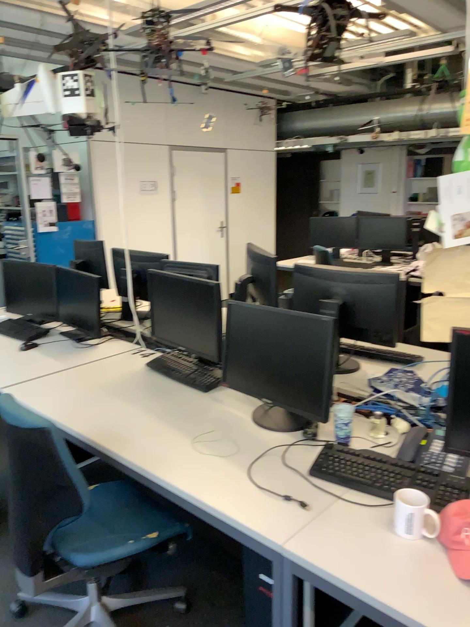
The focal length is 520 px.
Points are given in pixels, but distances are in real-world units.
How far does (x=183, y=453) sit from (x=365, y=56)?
144cm

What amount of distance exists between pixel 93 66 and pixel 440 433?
2.27 m

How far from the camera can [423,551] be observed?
127 cm

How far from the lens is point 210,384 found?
232 cm

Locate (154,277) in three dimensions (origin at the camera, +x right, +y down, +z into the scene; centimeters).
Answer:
(-38, -14, 250)

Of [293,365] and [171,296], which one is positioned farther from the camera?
[171,296]

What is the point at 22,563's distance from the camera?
5.62 ft

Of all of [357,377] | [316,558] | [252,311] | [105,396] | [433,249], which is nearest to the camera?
[316,558]

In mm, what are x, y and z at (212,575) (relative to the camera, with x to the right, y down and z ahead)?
(-90, 1150, 2229)

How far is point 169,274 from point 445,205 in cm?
134

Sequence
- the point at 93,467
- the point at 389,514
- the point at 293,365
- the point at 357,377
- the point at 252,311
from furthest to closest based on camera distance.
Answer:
the point at 93,467, the point at 357,377, the point at 252,311, the point at 293,365, the point at 389,514

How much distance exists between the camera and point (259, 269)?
2961 mm

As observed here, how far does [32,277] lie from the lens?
3.44 m

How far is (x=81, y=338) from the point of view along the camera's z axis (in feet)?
10.1

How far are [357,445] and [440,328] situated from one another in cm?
49

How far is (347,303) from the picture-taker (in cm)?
247

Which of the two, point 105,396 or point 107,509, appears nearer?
point 107,509

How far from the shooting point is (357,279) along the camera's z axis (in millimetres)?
2488

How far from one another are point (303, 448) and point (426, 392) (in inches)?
26.4

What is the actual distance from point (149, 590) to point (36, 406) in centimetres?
85

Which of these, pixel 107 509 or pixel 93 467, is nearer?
pixel 107 509

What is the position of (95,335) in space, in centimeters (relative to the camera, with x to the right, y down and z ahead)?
(-84, 17, 314)

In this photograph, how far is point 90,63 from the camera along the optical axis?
2533mm
